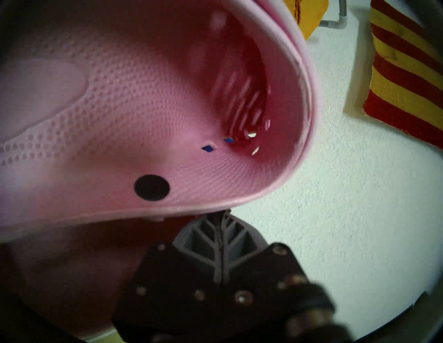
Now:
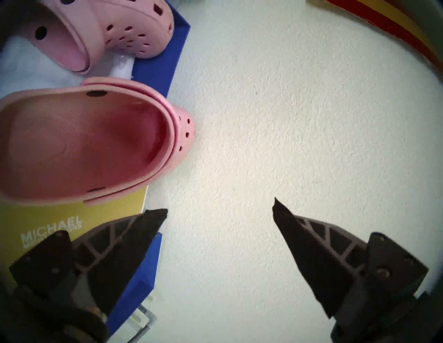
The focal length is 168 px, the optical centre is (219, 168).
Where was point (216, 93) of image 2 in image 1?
[257, 203]
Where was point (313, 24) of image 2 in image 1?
[351, 139]
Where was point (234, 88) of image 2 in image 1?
[275, 200]
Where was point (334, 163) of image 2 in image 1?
[372, 274]
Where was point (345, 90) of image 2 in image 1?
[382, 205]
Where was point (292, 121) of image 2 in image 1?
[335, 238]
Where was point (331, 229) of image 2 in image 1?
on the gripper
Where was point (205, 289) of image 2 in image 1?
out of view
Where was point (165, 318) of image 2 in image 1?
out of view
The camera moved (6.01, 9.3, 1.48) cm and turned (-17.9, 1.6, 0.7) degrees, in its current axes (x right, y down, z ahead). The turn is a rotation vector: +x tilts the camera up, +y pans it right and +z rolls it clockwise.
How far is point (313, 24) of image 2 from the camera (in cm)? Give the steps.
In image 1: (351, 139)
Lens distortion: too large to triangulate
Depth ≈ 20.5 cm
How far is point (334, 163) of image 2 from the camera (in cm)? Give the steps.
In image 1: (372, 274)
Lens distortion: too large to triangulate
Depth ≈ 21.8 cm
